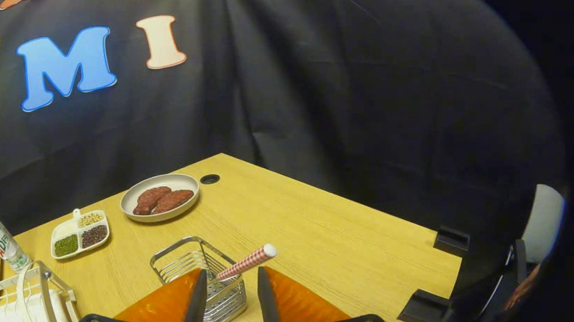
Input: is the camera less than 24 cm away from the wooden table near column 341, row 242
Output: No
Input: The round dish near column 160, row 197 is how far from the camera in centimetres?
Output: 44.6 cm
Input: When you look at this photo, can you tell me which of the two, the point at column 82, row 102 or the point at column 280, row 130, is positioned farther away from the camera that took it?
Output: The point at column 280, row 130
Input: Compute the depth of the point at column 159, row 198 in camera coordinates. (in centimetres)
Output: 44.1 cm
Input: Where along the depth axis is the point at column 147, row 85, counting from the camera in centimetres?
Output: 67.0 cm
